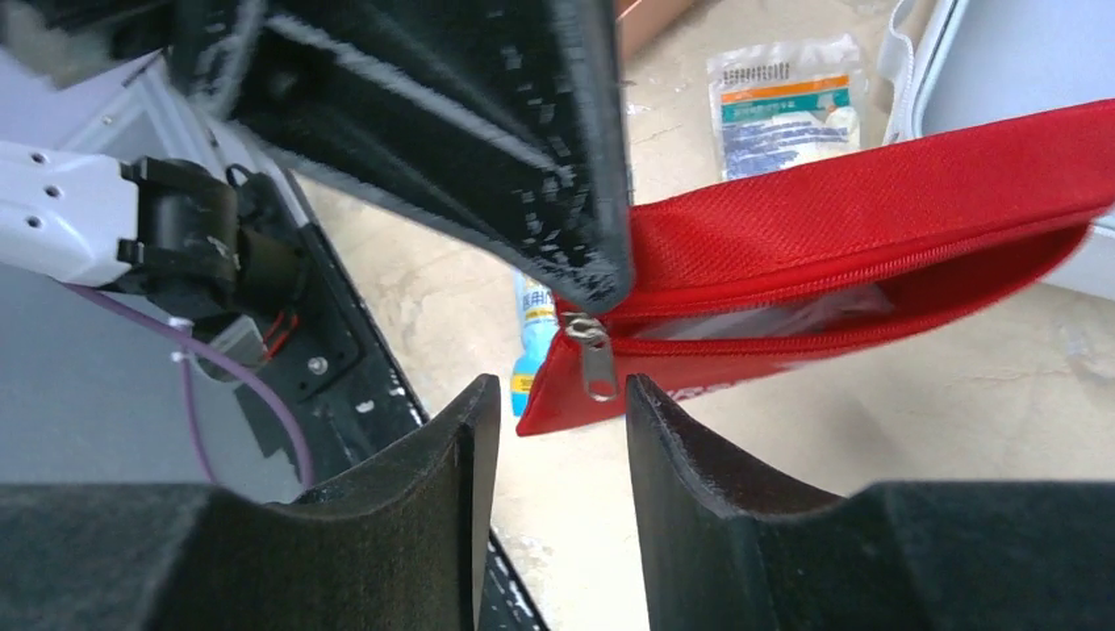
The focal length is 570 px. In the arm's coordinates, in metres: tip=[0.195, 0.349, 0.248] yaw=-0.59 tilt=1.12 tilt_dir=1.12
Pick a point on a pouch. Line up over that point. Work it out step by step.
Pouch: pixel (939, 217)
Spot straight below the gripper: (561, 383)
Error right in the image ≈ 0.087 m
Error up in the image ≈ 0.030 m
Image right, in the arm's axes = (cos(yaw), sin(yaw)) = (cos(-0.59), sin(-0.59)) = (0.831, -0.556)
Image up, in the arm's axes = (-sin(yaw), cos(yaw)) = (0.556, 0.831)
Move = error right · image right + error up · image up = 0.087 · (0.831, -0.556) + 0.030 · (0.556, 0.831) = (0.089, -0.023) m
New position = tip + move = (0.195, 0.349) + (0.089, -0.023) = (0.284, 0.326) m
Distance to move = √(0.089² + (-0.023)²) = 0.092 m
Lined up already (within 0.02 m)? 0.092 ≥ 0.02, so no
